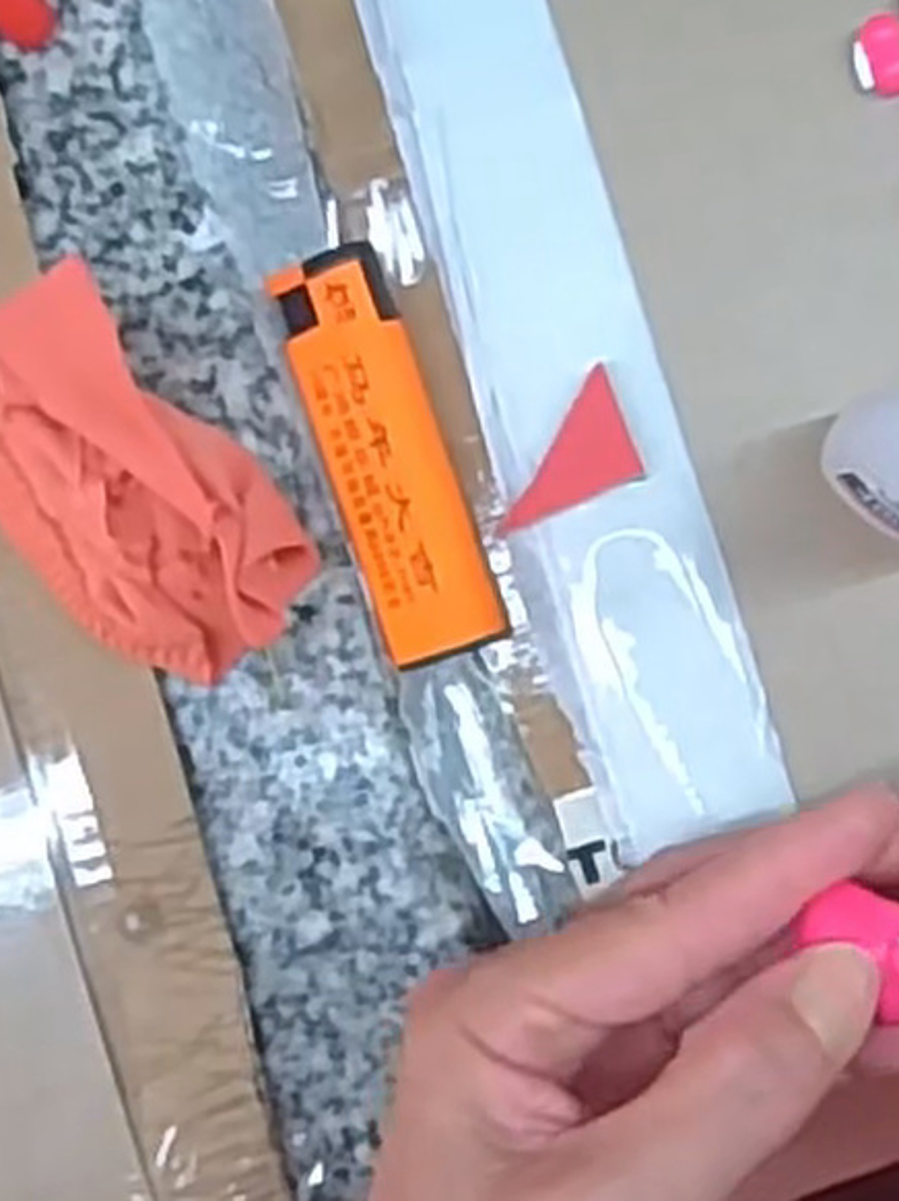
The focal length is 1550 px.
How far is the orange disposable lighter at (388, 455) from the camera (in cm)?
29.8
